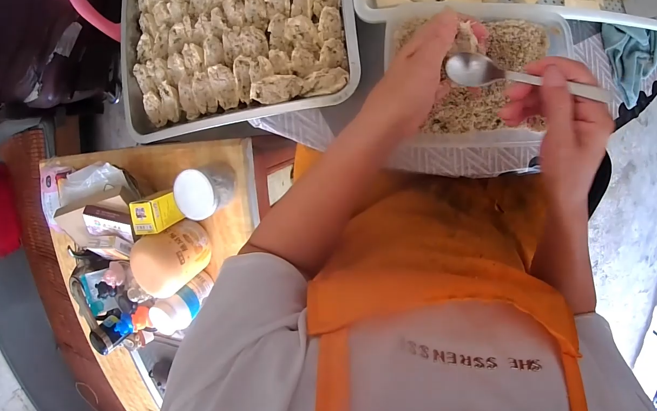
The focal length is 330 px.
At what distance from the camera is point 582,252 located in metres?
0.264

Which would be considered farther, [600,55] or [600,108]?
[600,55]

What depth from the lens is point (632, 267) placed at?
0.959 meters

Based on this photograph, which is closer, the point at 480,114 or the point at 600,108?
the point at 600,108

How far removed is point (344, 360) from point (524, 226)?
367 millimetres

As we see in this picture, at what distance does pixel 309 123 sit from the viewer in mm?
402

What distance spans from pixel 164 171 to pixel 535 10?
685mm

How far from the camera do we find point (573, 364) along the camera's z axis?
0.183m

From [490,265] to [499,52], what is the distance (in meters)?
0.240

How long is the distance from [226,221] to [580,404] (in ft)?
1.957

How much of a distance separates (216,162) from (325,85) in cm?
31.1

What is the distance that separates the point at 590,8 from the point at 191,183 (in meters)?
0.626

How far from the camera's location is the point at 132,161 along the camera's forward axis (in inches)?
24.80

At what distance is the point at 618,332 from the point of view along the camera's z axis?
1.038m

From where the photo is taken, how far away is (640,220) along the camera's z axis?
90.6cm

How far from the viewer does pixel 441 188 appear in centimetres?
44.6

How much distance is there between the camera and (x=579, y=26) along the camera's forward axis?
296 millimetres

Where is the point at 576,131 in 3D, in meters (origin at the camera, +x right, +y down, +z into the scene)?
(0.176, -0.051, 0.185)

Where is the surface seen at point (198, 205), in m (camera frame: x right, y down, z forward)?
(-0.213, 0.003, 0.511)

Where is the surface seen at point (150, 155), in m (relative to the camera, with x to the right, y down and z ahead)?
(-0.384, -0.095, 0.628)
